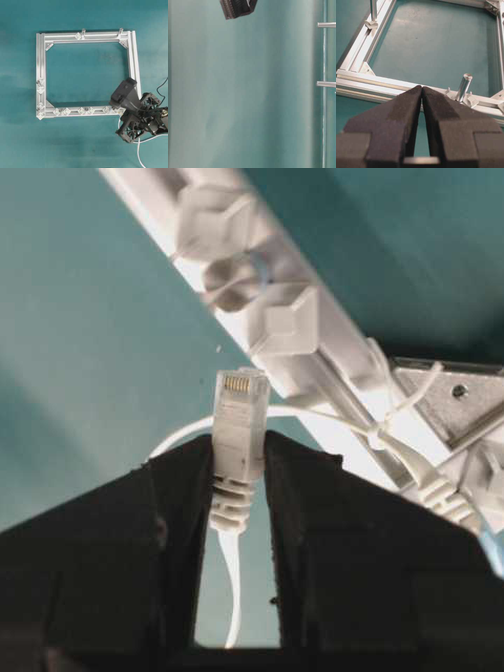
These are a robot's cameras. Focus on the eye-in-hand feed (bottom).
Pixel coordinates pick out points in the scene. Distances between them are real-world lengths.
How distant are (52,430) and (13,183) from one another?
8.4cm

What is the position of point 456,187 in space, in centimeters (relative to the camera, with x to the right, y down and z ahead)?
(6.3, -7.2, 21.2)

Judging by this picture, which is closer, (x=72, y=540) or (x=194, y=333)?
(x=72, y=540)

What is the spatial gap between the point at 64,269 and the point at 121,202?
30 mm

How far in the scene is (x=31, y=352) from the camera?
0.783 feet

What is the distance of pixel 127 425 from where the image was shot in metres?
0.242

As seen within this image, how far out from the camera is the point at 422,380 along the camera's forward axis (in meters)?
0.200

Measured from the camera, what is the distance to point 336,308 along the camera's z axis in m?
0.194

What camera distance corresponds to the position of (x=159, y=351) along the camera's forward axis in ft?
0.769

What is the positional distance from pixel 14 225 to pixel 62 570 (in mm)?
182

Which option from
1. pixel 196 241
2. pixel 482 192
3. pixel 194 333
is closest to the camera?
pixel 196 241

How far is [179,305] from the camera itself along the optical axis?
23.0 cm

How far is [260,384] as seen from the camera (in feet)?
0.514

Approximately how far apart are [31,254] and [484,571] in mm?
196

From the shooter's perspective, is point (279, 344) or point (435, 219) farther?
point (435, 219)

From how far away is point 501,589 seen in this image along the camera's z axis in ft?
0.245

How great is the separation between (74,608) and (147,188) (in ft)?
0.480

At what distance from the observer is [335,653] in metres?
0.068

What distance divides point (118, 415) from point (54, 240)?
0.206ft

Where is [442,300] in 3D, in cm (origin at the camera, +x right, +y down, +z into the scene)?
(6.1, -3.8, 22.0)

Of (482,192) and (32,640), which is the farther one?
(482,192)

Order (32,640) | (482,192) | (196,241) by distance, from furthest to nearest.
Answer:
(482,192)
(196,241)
(32,640)

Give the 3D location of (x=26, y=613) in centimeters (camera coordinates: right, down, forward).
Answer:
(-2.3, 2.0, 7.0)
